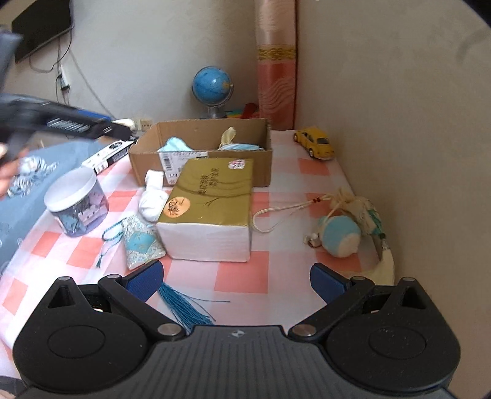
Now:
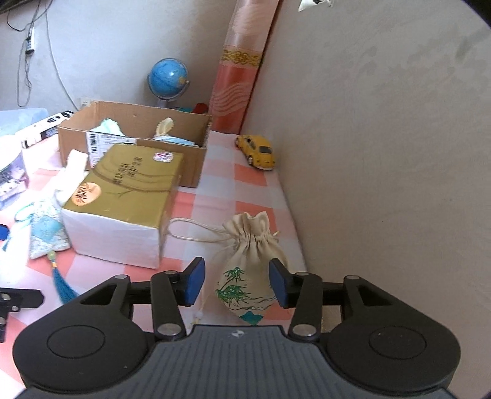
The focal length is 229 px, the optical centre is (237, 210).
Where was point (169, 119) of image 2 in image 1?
[231, 128]
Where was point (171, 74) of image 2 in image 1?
[214, 81]
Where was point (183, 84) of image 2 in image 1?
[228, 88]
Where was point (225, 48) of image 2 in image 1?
[259, 47]
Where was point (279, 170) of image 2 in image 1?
[339, 159]
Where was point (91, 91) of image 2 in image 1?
[140, 112]
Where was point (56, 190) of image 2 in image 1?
[143, 208]
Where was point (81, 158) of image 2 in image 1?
[158, 176]
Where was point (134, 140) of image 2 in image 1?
[206, 153]
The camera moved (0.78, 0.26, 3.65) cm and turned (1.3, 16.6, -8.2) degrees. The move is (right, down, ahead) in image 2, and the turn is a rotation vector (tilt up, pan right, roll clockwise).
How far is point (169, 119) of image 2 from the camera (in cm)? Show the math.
Same point in image 1: (231, 128)
Lens distortion: too large to triangulate
Estimated depth ≈ 32.0 cm
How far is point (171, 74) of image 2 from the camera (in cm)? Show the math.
Same point in image 1: (214, 81)
Lens distortion: too large to triangulate
Estimated depth ≈ 90.1 cm
